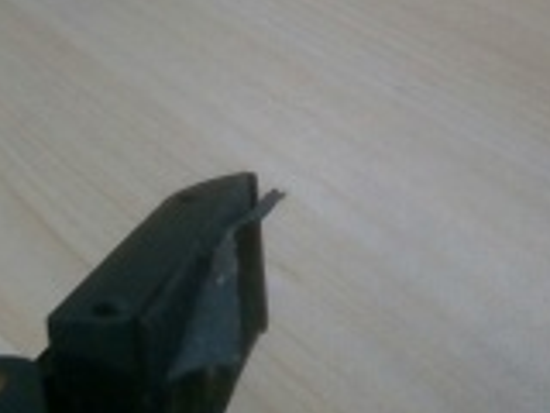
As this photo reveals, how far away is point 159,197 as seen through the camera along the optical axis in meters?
0.171

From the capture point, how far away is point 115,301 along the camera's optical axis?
0.070 metres

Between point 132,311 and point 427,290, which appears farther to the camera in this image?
point 427,290

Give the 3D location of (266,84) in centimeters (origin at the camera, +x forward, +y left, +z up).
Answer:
(17.8, 0.1, 2.9)

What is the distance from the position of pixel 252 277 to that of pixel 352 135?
0.250 ft

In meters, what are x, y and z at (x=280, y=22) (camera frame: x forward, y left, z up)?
(0.187, -0.002, 0.045)

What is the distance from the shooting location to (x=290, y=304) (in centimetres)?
14.9

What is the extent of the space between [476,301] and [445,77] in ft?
0.178

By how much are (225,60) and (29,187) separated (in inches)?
2.04

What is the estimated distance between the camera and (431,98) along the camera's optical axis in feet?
0.534

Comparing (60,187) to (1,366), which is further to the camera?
(60,187)

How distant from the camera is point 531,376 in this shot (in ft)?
0.419

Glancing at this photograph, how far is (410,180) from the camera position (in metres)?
0.154

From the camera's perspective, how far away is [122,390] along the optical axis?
0.068 metres

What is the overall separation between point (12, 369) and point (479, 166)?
0.105m

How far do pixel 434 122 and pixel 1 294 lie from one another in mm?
96

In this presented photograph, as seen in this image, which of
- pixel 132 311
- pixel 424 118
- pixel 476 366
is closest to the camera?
pixel 132 311

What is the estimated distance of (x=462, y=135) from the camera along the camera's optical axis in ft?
0.512

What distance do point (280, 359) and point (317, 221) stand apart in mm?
29

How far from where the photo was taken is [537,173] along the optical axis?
146mm

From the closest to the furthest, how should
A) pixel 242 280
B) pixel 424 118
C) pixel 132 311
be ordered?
1. pixel 132 311
2. pixel 242 280
3. pixel 424 118

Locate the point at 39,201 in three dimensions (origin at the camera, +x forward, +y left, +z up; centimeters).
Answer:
(17.9, 5.0, 0.1)

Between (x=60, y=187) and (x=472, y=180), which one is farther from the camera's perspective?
(x=60, y=187)
